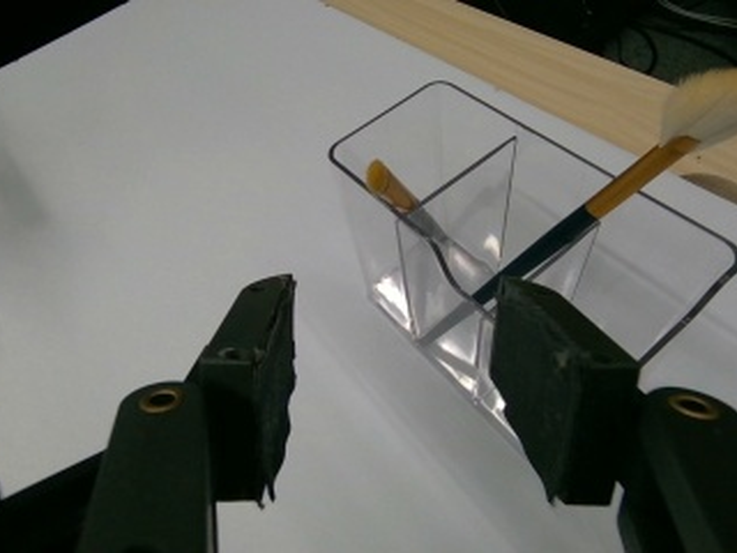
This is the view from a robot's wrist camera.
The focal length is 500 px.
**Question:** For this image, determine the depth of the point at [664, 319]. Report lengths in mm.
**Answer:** The estimated depth of the point at [664, 319] from the camera is 185 millimeters.

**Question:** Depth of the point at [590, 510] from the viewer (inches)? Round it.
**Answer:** The distance from the camera to the point at [590, 510] is 8 inches.

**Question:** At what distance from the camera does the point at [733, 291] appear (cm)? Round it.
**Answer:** Along the camera's viewing axis, the point at [733, 291] is 25 centimeters out.

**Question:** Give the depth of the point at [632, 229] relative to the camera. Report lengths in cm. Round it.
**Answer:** The distance from the camera to the point at [632, 229] is 17 centimeters.

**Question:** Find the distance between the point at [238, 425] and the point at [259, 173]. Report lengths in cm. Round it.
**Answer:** Straight-line distance, the point at [238, 425] to the point at [259, 173]: 29 centimeters.

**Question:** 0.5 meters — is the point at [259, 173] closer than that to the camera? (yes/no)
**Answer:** Yes

